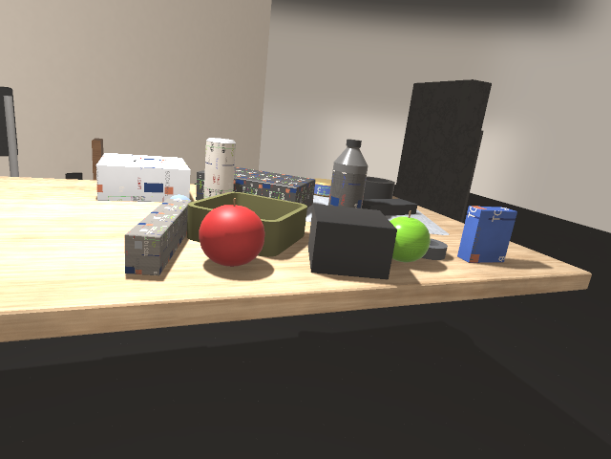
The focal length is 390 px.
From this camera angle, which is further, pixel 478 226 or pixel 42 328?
pixel 478 226

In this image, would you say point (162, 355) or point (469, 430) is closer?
point (469, 430)

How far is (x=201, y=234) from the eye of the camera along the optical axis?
1.523 feet

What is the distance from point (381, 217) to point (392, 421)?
36.06 inches

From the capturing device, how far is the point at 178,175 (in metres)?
0.761

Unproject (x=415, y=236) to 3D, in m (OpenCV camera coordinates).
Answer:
(0.153, 0.010, 0.543)

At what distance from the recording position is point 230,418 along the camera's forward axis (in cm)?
114.3

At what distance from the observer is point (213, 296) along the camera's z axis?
406 millimetres

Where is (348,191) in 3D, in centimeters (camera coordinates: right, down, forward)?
(8.6, -7.5, 77.8)

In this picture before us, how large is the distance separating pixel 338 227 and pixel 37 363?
1.289 m

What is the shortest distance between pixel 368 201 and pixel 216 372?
842 millimetres

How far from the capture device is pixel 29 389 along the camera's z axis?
1.164 meters

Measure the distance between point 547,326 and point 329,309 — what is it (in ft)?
6.378

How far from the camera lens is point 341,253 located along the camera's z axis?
0.492 meters

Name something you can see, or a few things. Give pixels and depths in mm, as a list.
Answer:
- bottle [348,177]: 771 mm
- can [219,166]: 698 mm
- box [141,178]: 738 mm

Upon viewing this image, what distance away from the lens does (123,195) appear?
735 millimetres

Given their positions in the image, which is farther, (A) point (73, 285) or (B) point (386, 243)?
(B) point (386, 243)

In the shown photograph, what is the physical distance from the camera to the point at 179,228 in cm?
53.3
